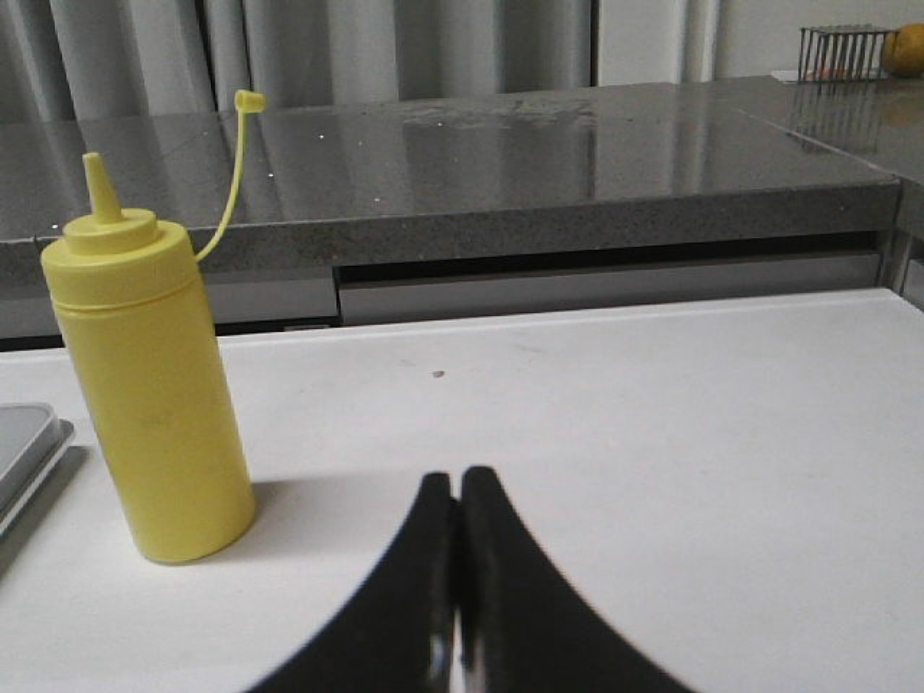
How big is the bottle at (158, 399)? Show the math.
Physical size ≈ 20.0 cm
Edges: (87, 155), (204, 554)
Size in pixels = sqrt((204 - 87)^2 + (554 - 155)^2) = 416 px
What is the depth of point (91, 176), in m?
0.30
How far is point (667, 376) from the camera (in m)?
0.50
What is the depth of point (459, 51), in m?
1.16
